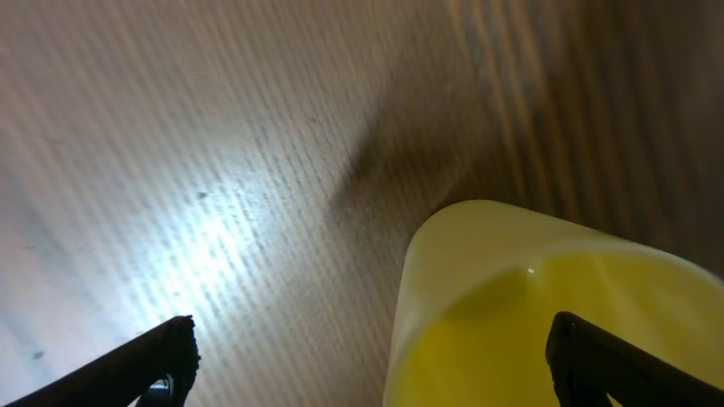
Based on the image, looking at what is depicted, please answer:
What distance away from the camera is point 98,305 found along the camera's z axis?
0.545 ft

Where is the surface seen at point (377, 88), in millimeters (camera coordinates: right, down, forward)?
(5, -45, 144)

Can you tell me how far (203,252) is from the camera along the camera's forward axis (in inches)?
6.30

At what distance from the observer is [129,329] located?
16.8cm

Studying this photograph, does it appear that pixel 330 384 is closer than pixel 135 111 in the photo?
No

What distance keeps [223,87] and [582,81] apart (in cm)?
14.1

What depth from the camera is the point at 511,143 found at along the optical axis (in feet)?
0.48

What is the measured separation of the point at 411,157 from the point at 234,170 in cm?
7.3

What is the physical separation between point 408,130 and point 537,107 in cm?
5.1

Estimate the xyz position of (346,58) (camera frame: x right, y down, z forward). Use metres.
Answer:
(-0.007, -0.057, 0.144)

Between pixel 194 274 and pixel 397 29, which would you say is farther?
pixel 194 274

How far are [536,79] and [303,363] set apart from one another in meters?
0.16

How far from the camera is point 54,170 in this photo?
153 millimetres

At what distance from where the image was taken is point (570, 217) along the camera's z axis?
153 millimetres

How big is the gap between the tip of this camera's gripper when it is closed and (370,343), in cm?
8.0

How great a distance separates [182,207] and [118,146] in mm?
36

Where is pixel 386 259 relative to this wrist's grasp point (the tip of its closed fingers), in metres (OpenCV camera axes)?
(0.010, -0.010, 0.064)

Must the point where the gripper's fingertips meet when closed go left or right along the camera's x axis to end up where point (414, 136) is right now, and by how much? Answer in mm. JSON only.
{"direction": "right", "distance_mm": 21}

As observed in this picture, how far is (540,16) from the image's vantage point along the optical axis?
0.14 metres

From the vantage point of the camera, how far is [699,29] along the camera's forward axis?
136mm

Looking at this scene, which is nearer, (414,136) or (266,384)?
(414,136)

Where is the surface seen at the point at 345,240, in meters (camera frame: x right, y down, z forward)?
(-0.008, 0.016, 0.161)

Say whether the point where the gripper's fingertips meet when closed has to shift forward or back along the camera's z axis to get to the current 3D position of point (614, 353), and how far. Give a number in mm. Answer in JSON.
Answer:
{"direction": "back", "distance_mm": 25}

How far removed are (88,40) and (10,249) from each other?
9.9 centimetres

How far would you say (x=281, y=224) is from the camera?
0.16 meters
